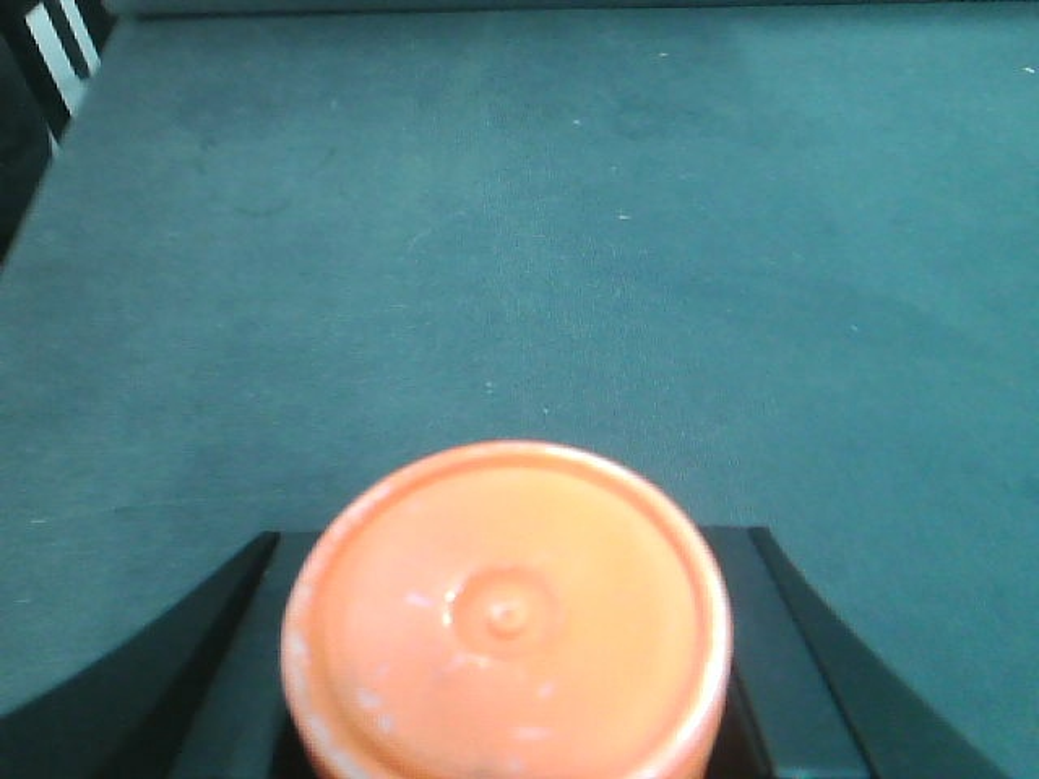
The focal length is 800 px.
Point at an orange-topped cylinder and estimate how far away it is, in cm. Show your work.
Location: (510, 612)
Endpoints: (288, 610), (728, 610)
Span in the image = 728 - 288 = 440 px
Real span ≈ 4.6 cm
Depth = focal length × real span / span in the image = 800 × 4.6 / 440 = 8.4 cm
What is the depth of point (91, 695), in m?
0.077
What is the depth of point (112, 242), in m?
0.568
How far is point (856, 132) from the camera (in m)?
0.649
